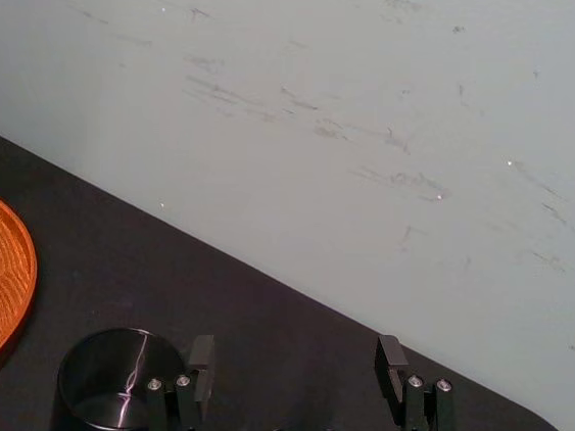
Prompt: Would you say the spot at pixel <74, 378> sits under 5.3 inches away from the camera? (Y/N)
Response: N.

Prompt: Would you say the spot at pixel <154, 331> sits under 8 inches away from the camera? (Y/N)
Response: N.

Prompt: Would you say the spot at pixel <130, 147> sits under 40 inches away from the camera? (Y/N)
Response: Y.

